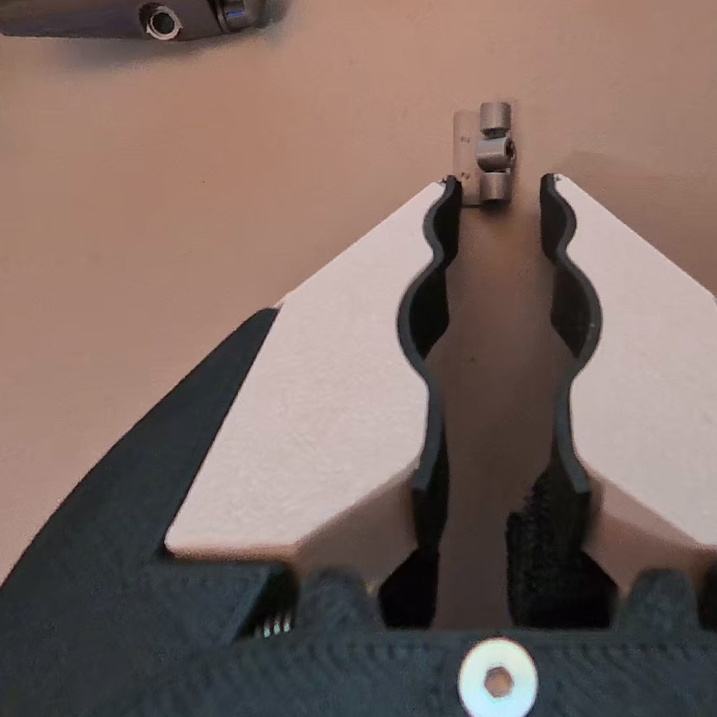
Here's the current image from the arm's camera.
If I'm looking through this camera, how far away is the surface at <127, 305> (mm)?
167 mm.
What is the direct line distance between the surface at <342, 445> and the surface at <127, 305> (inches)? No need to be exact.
4 in.
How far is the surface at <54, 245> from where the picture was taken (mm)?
168 mm.
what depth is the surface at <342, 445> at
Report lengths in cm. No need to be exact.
8 cm.
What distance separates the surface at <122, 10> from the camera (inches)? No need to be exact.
6 in.
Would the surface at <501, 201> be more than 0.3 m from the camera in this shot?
No.
